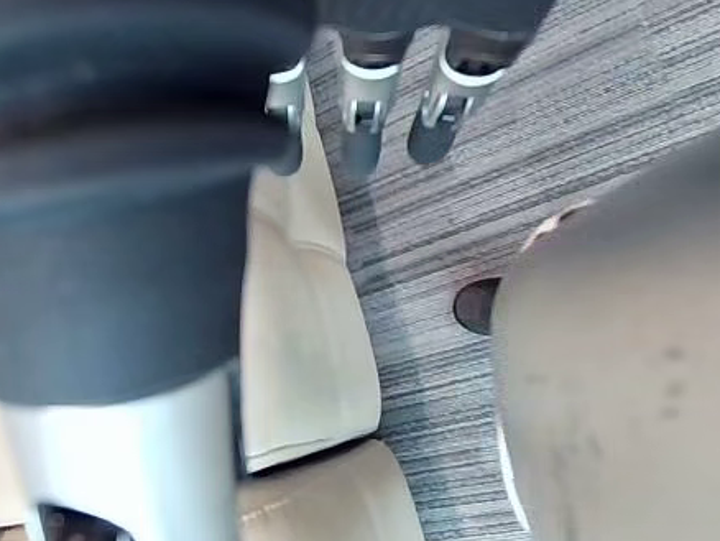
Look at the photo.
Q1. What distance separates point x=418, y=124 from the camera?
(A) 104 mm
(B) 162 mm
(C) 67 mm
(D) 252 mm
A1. B

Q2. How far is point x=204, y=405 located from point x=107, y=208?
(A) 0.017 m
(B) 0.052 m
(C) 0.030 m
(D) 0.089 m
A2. C

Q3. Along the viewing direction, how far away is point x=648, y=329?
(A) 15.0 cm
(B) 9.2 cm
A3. B

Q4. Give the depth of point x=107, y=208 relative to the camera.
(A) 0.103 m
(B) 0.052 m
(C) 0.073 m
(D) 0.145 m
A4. B

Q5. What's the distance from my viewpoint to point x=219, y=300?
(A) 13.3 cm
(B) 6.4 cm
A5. B

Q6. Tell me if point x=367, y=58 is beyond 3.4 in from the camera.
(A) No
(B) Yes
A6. B

